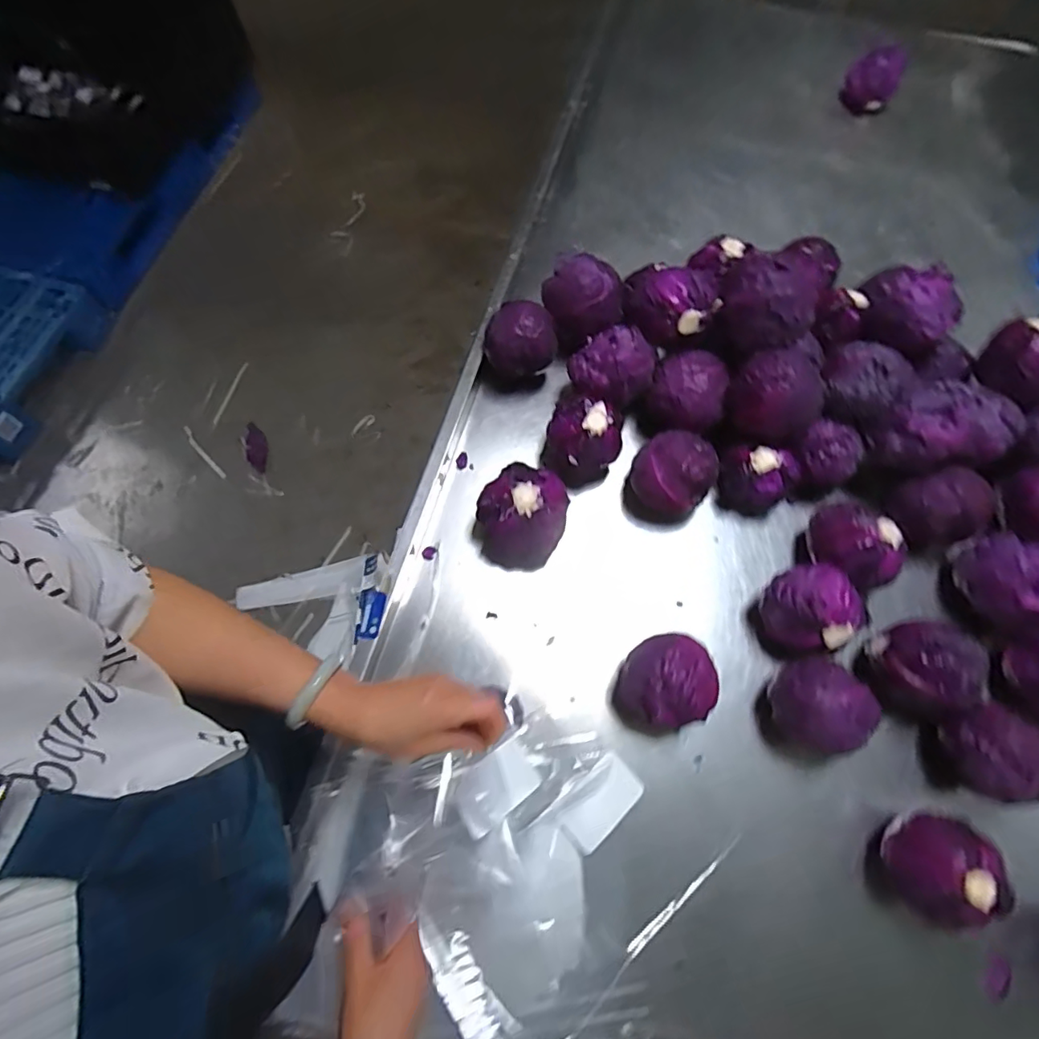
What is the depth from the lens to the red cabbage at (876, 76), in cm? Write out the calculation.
Edge pixels: (896, 45), (851, 113)
Real size parallel to the image plane ~ 16.6 cm
Apparent size = sqrt((896 - 851)**2 + (113 - 45)**2) = 82 px
Focal length ~ 520 px
Depth = focal length * real size / apparent size = 520 * 16.6 / 82 = 105.3 cm
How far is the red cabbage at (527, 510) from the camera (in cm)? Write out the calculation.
Edge pixels: (521, 462), (521, 571)
Real size parallel to the image plane ~ 14.2 cm
Apparent size = 571 - 462 = 109 px
Depth = focal length * real size / apparent size = 520 * 14.2 / 109 = 67.7 cm
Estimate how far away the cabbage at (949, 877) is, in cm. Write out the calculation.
Edge pixels: (868, 868), (1006, 868)
Real size parallel to the image plane ~ 14.4 cm
Apparent size = 1006 - 868 = 138 px
Depth = focal length * real size / apparent size = 520 * 14.4 / 138 = 54.3 cm
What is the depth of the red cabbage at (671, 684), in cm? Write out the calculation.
Edge pixels: (611, 688), (719, 688)
Real size parallel to the image plane ~ 12.6 cm
Apparent size = 719 - 611 = 108 px
Depth = focal length * real size / apparent size = 520 * 12.6 / 108 = 60.7 cm
